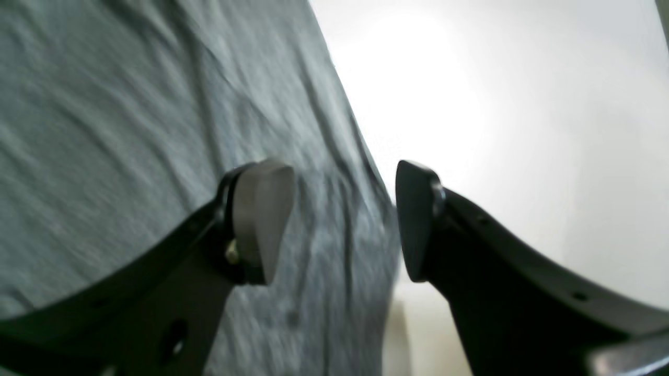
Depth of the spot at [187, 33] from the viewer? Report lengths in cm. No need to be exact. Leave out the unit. 23
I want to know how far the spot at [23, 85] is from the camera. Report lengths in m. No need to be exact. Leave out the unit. 0.20
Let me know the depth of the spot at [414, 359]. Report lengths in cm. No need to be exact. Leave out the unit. 22
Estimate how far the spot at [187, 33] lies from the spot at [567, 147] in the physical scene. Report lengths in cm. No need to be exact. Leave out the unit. 38
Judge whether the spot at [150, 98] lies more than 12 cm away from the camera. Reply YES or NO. YES
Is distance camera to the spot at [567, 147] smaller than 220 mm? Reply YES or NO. NO
